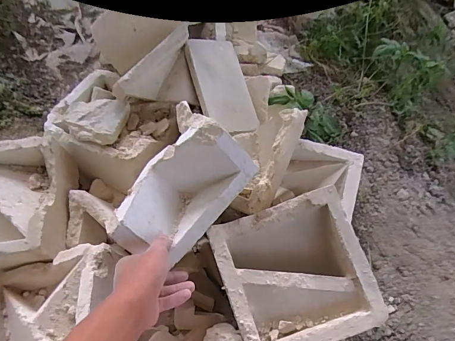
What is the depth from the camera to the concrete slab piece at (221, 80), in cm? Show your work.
Edges: (203, 39), (235, 133)
Real size parallel to the image plane ≈ 18.4 cm
Apparent size = √((235 - 203)² + (133 - 39)²) = 99 px
Focal length ≈ 350 px
Distance = focal length × real size / apparent size = 350 × 18.4 / 99 = 65.1 cm
